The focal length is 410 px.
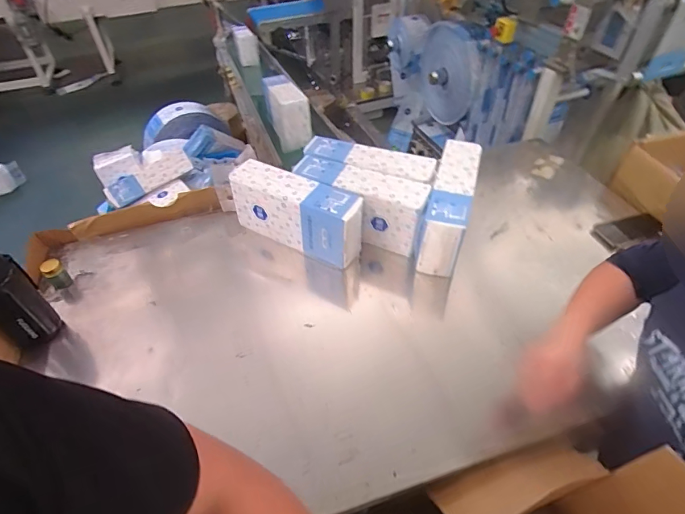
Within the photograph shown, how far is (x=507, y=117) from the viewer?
1760 mm

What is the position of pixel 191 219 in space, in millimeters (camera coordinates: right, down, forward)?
(-405, -101, 1072)

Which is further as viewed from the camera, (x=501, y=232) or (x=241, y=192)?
(x=501, y=232)

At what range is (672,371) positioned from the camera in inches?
22.06

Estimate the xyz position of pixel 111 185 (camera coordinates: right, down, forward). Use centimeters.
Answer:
(-81.2, -25.3, 138.8)

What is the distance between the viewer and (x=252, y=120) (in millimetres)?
1457

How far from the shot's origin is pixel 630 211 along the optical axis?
1085 millimetres

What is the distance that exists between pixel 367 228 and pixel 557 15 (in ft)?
3.75

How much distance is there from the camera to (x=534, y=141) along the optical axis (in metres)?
1.40

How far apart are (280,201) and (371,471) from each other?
0.56 meters

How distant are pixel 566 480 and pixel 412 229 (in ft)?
1.70

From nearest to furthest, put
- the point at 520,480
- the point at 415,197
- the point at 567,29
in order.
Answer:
the point at 520,480, the point at 415,197, the point at 567,29

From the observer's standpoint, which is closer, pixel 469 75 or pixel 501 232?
pixel 501 232

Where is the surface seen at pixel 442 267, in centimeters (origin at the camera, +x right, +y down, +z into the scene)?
(21.8, 2.2, 92.4)

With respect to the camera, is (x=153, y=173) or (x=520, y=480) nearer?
(x=520, y=480)

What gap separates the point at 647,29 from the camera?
1160 mm

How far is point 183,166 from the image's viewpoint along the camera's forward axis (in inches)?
58.74

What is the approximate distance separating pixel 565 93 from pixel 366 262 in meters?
1.13

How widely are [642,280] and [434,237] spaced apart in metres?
0.35

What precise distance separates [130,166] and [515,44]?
61.08 inches

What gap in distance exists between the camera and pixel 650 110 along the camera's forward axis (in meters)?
1.51

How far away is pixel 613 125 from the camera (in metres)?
1.62

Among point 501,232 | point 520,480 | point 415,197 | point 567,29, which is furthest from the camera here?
point 567,29
